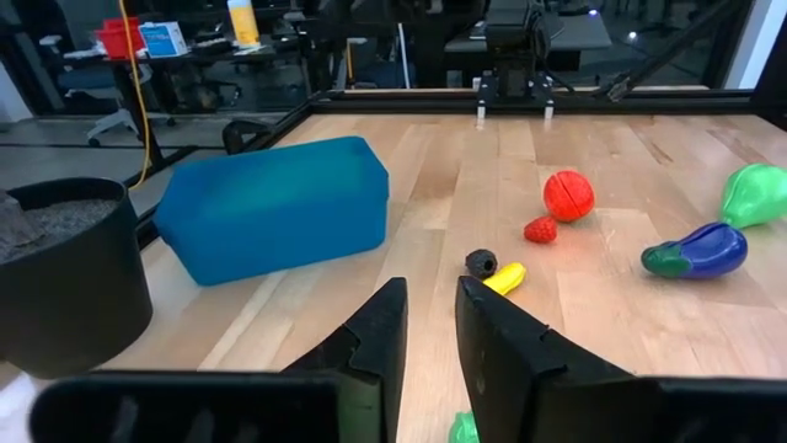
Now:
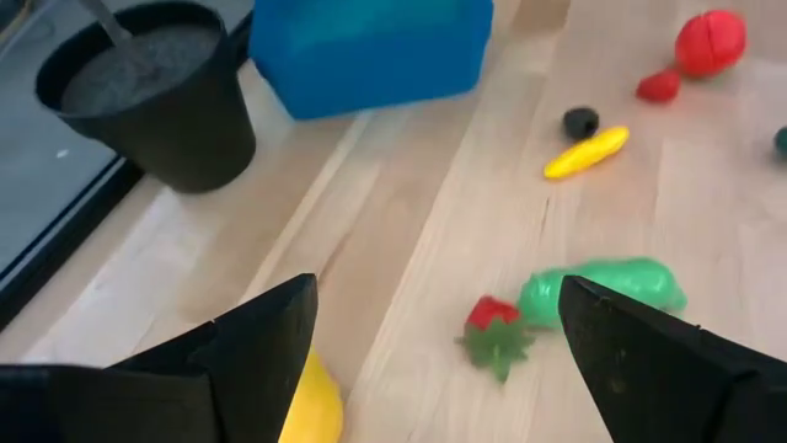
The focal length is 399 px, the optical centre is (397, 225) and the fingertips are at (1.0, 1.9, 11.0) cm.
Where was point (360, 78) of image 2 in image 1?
[269, 239]
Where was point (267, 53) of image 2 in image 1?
[174, 222]
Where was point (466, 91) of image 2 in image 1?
[375, 248]
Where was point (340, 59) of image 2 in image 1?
[247, 222]
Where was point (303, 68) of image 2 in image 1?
[211, 235]
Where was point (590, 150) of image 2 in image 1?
[493, 284]
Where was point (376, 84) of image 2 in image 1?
[286, 244]
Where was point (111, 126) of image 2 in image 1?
out of view
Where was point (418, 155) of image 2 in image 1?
[331, 307]
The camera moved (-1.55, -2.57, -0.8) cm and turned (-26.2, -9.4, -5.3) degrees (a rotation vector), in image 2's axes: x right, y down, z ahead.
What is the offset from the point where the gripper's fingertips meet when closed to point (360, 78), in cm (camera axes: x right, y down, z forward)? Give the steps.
Same point in image 1: (269, 239)
Lens distortion: small
Without the rotation = (269, 239) rotated by (26.2, 9.4, 5.3) degrees = (338, 39)
Disparity in y = 39 - 78 = -39 px
Pixels from centre = 39 - 225 = -186 px
Depth = (focal length × move down - pixels from centre × move ahead) / disparity = (399 × (-2.57) - (-186) × (-0.8)) / (-39) = (-1025.43 - 148.8) / (-39) = -1174.23 / (-39) = 30.1 cm
Right of the camera = (x - centre x) × depth / focal length = (360 - 397) × 30.1 / 399 = -2.8 cm
Down from the camera = (y - centre y) × depth / focal length = (78 - 225) × 30.1 / 399 = -11.1 cm
From the fingertips = (right, down, depth) - fingertips = (-2.8, -11.1, 30.1) - (1.0, 1.9, 11.0) = (-3.8, -13.0, 19.1) cm
Would closing now pinch that exact spot? no
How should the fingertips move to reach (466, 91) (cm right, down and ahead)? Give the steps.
Same point in image 1: (375, 248)
Lens distortion: small
Without the rotation = (375, 248) rotated by (26.2, 9.4, 5.3) degrees = (450, 57)
Disparity in y = 57 - 91 = -34 px
Pixels from centre = 57 - 225 = -168 px
Depth = (focal length × move down - pixels from centre × move ahead) / disparity = (399 × (-2.57) - (-168) × (-0.8)) / (-34) = (-1025.43 - 134.4) / (-34) = -1159.83 / (-34) = 34.1 cm
Right of the camera = (x - centre x) × depth / focal length = (466 - 397) × 34.1 / 399 = 5.9 cm
Down from the camera = (y - centre y) × depth / focal length = (91 - 225) × 34.1 / 399 = -11.5 cm
From the fingertips = (right, down, depth) - fingertips = (5.9, -11.5, 34.1) - (1.0, 1.9, 11.0) = (4.9, -13.4, 23.1) cm
Would closing now pinch that exact spot? no
